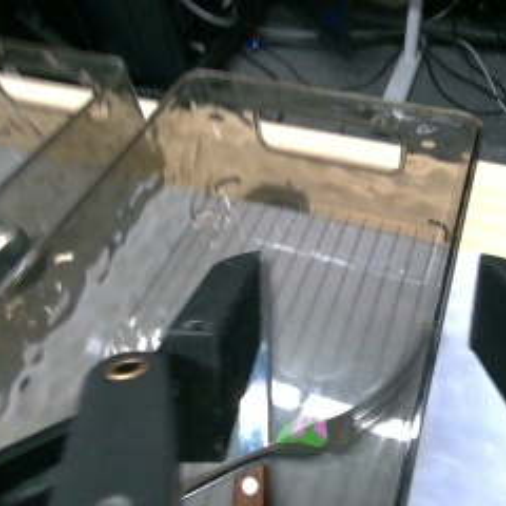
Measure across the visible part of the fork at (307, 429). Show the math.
Physical size ≈ 1.8 cm
Edges: (300, 417), (321, 453)
Apparent size = √((321 - 300)² + (453 - 417)²) = 42 px
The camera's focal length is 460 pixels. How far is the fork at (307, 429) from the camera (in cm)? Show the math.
Distance = focal length · physical size / apparent size = 460 · 1.8 / 42 = 19.7 cm
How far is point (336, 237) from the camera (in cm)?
26.1
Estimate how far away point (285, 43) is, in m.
1.589
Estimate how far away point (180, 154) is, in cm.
25.0
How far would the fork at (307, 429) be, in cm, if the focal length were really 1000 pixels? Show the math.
Distance = focal length · physical size / apparent size = 1000 · 1.8 / 42 = 42.9 cm
